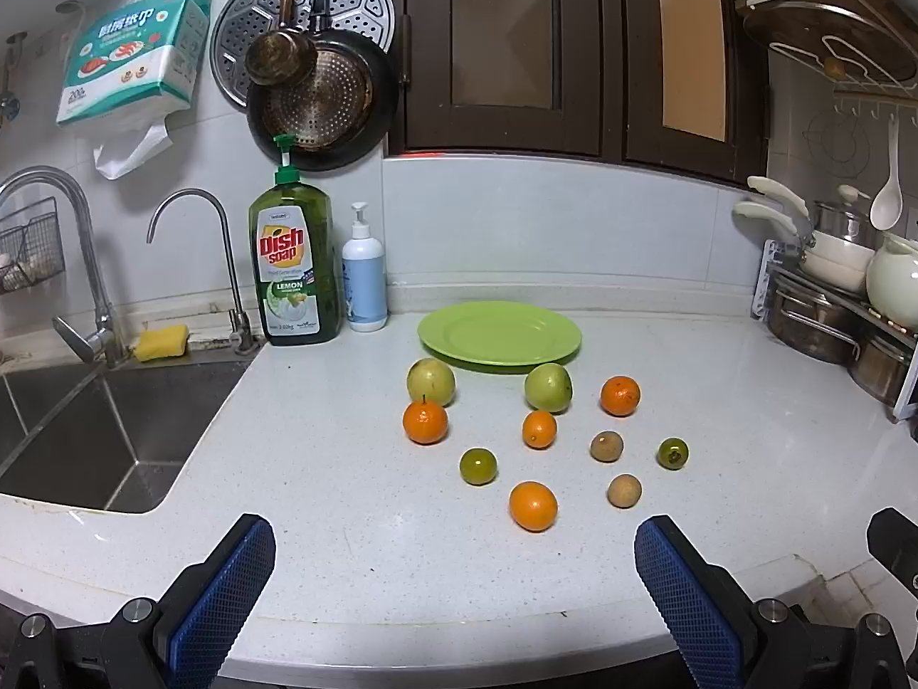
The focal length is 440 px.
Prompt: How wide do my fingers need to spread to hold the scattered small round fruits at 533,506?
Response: 0.035 m

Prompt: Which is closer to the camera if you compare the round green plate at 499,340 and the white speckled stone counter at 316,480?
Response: The white speckled stone counter

